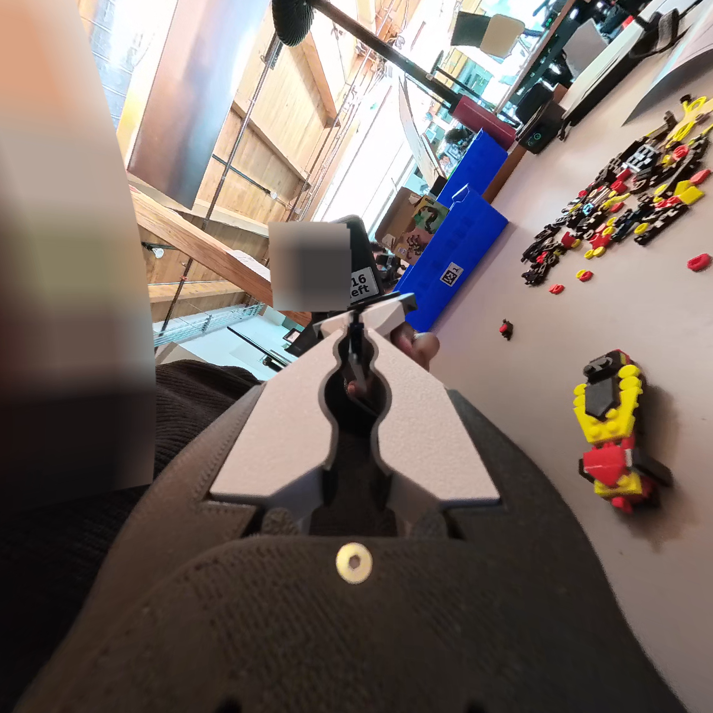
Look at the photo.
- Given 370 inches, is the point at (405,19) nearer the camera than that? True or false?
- True.
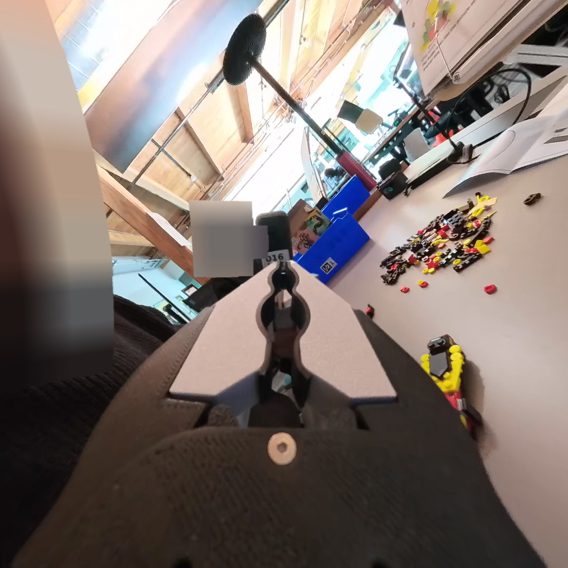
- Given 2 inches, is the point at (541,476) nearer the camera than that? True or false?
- False.
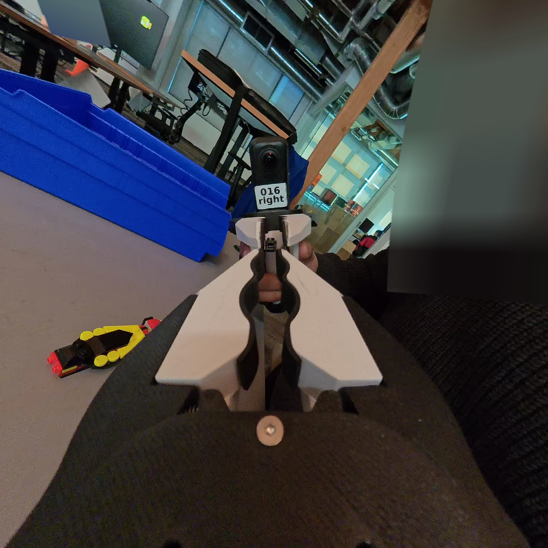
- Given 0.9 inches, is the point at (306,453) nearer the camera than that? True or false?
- False.
